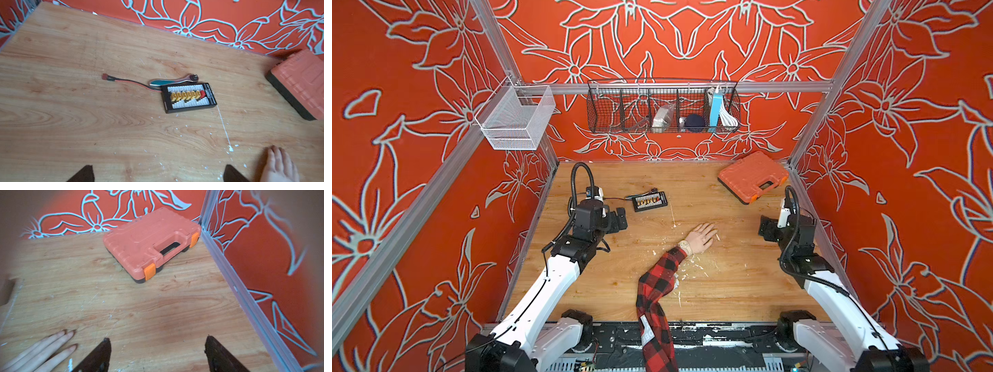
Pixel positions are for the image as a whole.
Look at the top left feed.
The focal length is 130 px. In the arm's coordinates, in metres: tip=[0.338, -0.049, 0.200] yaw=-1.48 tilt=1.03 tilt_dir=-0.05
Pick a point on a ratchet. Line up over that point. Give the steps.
Ratchet: pixel (172, 81)
Going straight down, the gripper lands at: (135, 178)
Gap right in the image ≈ 0.082 m
Gap up in the image ≈ 0.215 m
Image right, in the arm's axes = (cos(yaw), sin(yaw)) = (cos(-1.48), sin(-1.48)) = (0.091, -0.996)
Image up, in the arm's axes = (-sin(yaw), cos(yaw)) = (0.996, 0.091)
Move = gap right × image right + gap up × image up = 0.082 × (0.091, -0.996) + 0.215 × (0.996, 0.091) = (0.222, -0.062) m
Target = tip + move = (0.338, -0.049) + (0.222, -0.062) = (0.560, -0.111) m
Length of the move = √(0.222² + (-0.062)²) = 0.230 m
Already lined up (within 0.02 m)? 0.230 ≥ 0.02, so no
